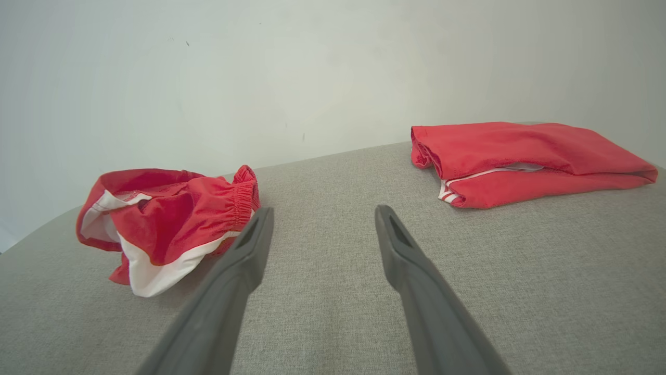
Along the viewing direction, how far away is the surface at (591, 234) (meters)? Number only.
0.201
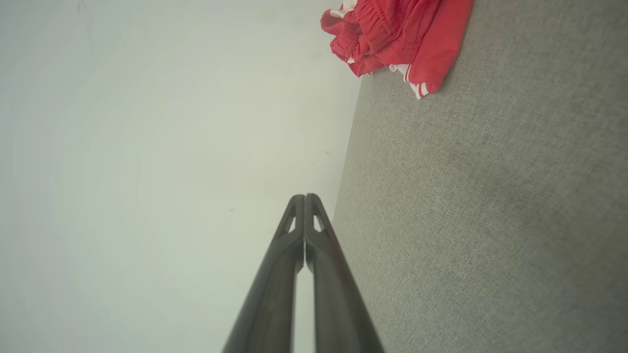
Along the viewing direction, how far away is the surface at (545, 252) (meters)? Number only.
0.119
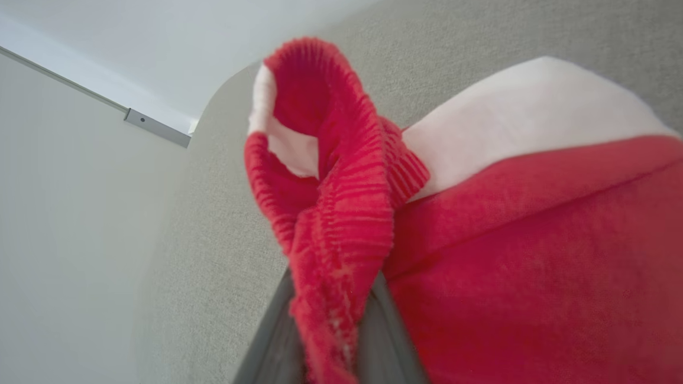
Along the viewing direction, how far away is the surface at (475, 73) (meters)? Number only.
0.176
